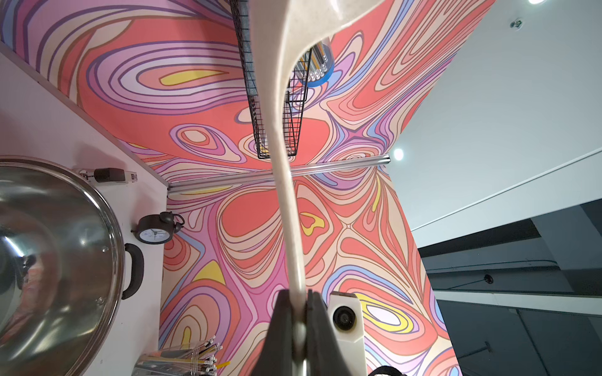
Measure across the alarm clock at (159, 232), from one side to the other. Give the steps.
True size: about 9.0 cm
Edge pixels: (155, 214), (162, 243)
Size in pixels = sqrt((162 - 155)^2 + (243 - 214)^2) = 30 px
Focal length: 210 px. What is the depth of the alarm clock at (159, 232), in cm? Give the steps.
Distance = focal length * true size / size in pixels = 210 * 9.0 / 30 = 63.0 cm
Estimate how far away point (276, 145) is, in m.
0.08
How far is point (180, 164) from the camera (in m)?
0.76
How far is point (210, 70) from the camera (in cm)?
47.6
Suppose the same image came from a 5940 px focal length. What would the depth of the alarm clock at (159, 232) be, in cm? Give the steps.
Distance = focal length * true size / size in pixels = 5940 * 9.0 / 30 = 1782.0 cm
